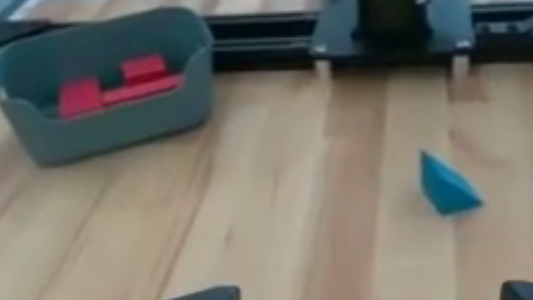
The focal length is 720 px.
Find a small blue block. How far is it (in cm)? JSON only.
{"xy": [448, 186], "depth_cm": 41.9}
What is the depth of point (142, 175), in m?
0.485
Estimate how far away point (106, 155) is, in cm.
51.1
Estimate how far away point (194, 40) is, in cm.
54.4
